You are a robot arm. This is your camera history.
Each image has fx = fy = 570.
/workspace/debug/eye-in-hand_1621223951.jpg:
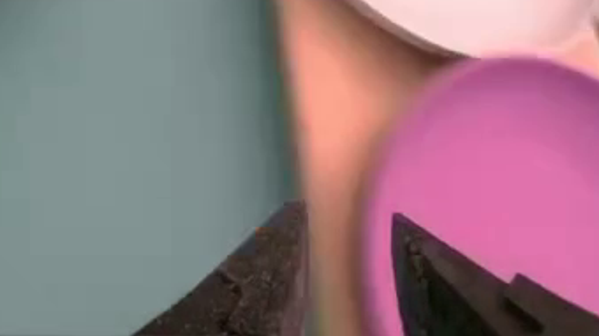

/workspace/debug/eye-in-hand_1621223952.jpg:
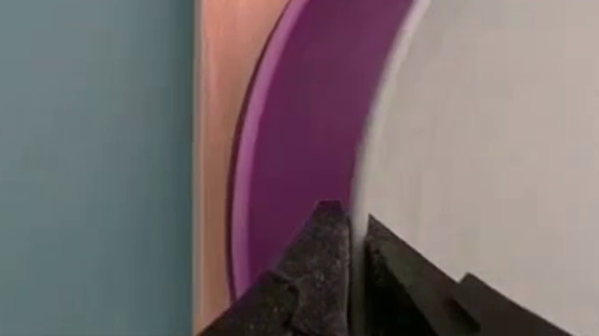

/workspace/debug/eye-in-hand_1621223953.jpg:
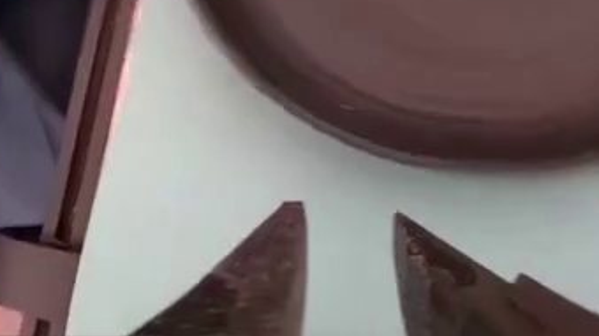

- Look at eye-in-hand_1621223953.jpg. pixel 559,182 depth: 16 centimetres
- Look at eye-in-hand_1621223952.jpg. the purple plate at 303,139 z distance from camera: 14 centimetres
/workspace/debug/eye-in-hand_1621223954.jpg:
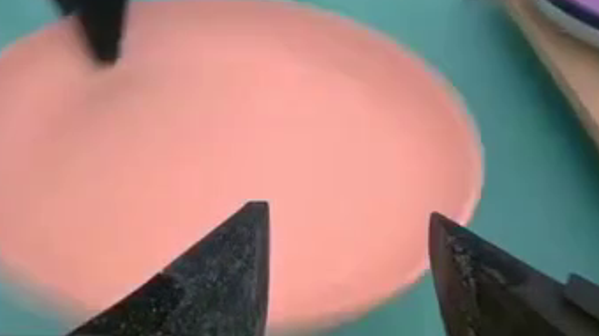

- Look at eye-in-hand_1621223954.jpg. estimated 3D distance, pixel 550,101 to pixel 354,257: 28 centimetres
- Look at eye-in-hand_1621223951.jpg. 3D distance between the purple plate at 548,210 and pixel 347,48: 12 centimetres
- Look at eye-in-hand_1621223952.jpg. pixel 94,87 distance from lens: 18 centimetres
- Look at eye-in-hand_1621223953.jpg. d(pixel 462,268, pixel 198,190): 13 centimetres
